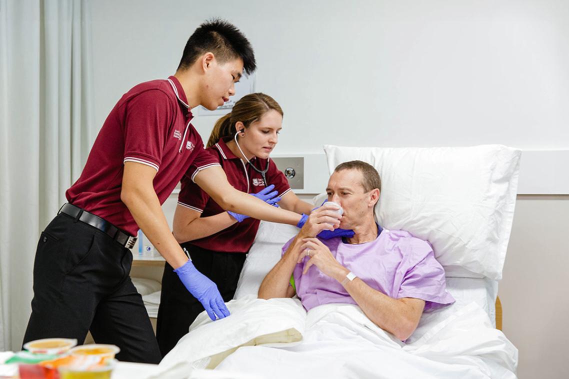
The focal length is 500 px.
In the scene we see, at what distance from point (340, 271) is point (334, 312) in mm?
150

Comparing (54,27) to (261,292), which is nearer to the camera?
(261,292)

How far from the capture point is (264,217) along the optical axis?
1.78 m

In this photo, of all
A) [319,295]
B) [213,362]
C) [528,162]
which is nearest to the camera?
[213,362]

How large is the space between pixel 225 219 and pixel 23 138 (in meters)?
1.10

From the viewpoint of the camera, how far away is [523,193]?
211cm

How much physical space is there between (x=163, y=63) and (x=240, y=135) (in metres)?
0.89

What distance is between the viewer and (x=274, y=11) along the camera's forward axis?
246 cm

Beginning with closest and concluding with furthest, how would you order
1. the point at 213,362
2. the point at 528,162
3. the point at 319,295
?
the point at 213,362 < the point at 319,295 < the point at 528,162

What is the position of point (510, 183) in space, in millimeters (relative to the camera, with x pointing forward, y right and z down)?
(1767, 796, -22)

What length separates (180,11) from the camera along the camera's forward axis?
8.50 ft

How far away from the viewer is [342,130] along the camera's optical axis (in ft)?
7.74

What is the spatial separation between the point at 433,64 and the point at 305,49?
0.60 metres

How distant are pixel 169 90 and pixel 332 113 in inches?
42.3

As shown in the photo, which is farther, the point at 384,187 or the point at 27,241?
the point at 27,241

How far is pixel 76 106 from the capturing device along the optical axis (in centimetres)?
253

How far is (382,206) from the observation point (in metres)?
1.80

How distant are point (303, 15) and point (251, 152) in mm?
852

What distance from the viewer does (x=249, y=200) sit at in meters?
1.76

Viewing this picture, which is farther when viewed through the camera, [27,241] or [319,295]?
[27,241]

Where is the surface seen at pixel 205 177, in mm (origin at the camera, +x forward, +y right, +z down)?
(1753, -275, -41)

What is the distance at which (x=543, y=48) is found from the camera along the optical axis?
2127mm

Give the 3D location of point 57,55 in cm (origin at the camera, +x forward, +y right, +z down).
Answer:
(244, -110, -65)
